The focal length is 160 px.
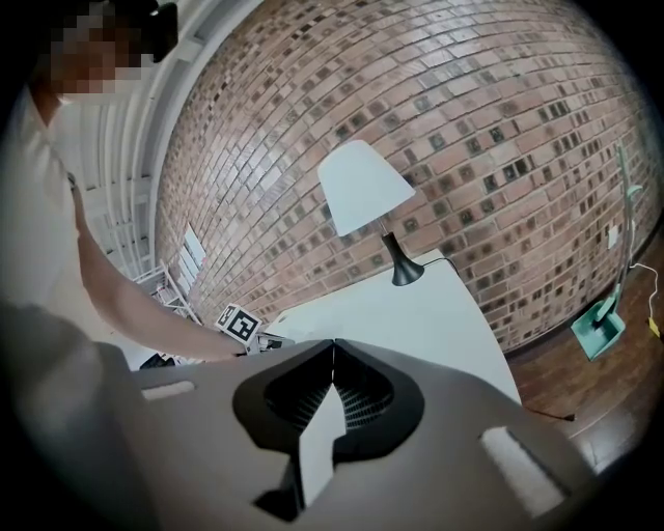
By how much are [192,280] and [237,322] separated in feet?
5.171

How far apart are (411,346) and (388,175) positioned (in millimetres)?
319

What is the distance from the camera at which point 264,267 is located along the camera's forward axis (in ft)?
2.519

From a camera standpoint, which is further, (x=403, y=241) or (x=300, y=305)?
(x=300, y=305)

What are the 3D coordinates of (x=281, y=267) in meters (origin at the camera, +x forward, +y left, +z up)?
(0.721, 0.248, -0.019)

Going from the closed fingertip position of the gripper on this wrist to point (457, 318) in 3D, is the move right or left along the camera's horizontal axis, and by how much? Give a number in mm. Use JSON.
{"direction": "right", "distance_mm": 205}

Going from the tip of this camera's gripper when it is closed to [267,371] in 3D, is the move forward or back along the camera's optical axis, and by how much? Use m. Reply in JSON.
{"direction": "back", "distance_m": 0.046}

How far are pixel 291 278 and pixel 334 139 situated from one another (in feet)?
1.961

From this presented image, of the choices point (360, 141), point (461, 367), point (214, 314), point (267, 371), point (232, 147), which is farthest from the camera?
point (214, 314)

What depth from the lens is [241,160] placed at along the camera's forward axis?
1.873 feet

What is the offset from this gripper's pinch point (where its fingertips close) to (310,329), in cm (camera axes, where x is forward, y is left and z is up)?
(36.9, 6.7, -16.0)

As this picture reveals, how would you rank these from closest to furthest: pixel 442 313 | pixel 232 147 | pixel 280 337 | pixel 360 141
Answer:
1. pixel 442 313
2. pixel 360 141
3. pixel 280 337
4. pixel 232 147

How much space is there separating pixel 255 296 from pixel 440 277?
0.950 metres

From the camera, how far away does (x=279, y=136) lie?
18.80 inches

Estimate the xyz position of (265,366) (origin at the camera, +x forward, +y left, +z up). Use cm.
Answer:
(6.5, 3.4, -5.1)

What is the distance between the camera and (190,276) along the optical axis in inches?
49.45

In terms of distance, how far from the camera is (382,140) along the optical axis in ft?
1.267

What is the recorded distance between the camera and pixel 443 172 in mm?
363

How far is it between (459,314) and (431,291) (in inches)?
3.82

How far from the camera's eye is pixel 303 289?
729mm

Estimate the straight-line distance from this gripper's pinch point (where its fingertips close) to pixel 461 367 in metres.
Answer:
0.185

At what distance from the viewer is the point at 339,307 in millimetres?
505

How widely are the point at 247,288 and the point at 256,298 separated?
8.6 centimetres

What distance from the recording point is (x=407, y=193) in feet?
0.925

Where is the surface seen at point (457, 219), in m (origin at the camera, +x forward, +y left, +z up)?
(0.397, -0.376, 0.134)

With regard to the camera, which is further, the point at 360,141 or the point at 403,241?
the point at 403,241

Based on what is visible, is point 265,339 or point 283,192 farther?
point 283,192
